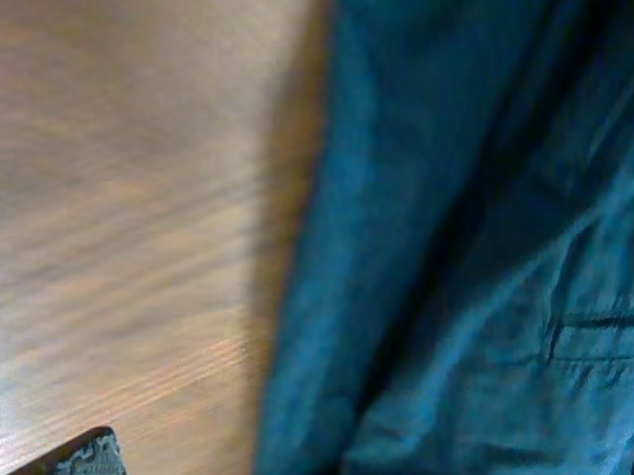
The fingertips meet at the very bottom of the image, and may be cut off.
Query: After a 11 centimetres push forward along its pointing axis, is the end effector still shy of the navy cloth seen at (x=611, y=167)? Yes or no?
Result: No
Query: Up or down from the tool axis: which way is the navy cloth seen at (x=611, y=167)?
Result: Up
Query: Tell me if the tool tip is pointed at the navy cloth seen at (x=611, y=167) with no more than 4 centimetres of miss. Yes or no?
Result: No
